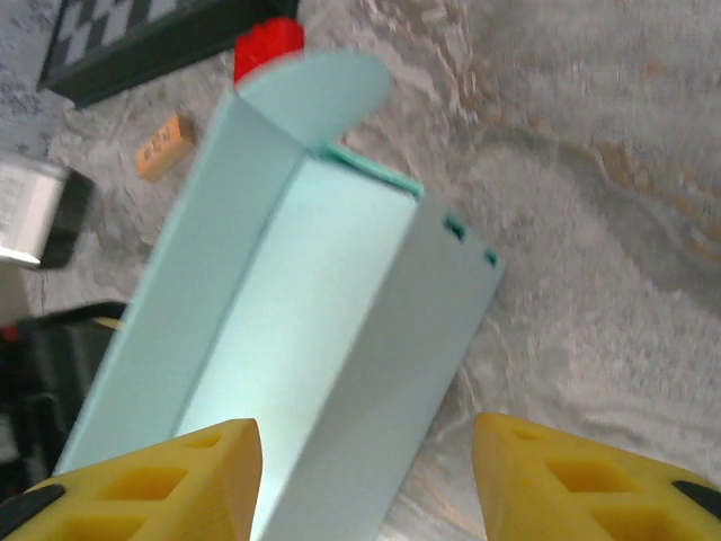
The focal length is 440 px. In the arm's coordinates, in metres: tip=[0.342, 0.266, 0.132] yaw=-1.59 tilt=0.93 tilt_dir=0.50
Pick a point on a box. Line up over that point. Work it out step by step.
Box: pixel (313, 295)
Spot straight below the gripper: (518, 424)
Offset right in the image ≈ -0.020 m
Offset up in the image ≈ 0.036 m
Image right, in the arm's axes = (cos(yaw), sin(yaw)) = (cos(-1.59), sin(-1.59)) = (-0.019, -1.000)
Image up, in the arm's axes = (-sin(yaw), cos(yaw)) = (1.000, -0.019)
Move = offset right * image right + offset up * image up = -0.020 * (-0.019, -1.000) + 0.036 * (1.000, -0.019) = (0.036, 0.019) m
Target = tip + move = (0.342, 0.266) + (0.036, 0.019) = (0.378, 0.285) m
Distance to move = sqrt(0.036^2 + 0.019^2) = 0.041 m
Lined up to begin with (within 0.02 m)? 0.041 >= 0.02, so no
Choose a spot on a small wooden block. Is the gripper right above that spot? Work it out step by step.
Small wooden block: pixel (174, 140)
Spot straight below the gripper: (518, 424)
Offset right in the image ≈ -0.239 m
Offset up in the image ≈ 0.222 m
Image right, in the arm's axes = (cos(yaw), sin(yaw)) = (cos(-1.59), sin(-1.59)) = (-0.019, -1.000)
Image up, in the arm's axes = (-sin(yaw), cos(yaw)) = (1.000, -0.019)
Move = offset right * image right + offset up * image up = -0.239 * (-0.019, -1.000) + 0.222 * (1.000, -0.019) = (0.227, 0.235) m
Target = tip + move = (0.342, 0.266) + (0.227, 0.235) = (0.569, 0.501) m
Distance to move = sqrt(0.227^2 + 0.235^2) = 0.327 m
Lined up (within 0.02 m)? 0.327 >= 0.02, so no
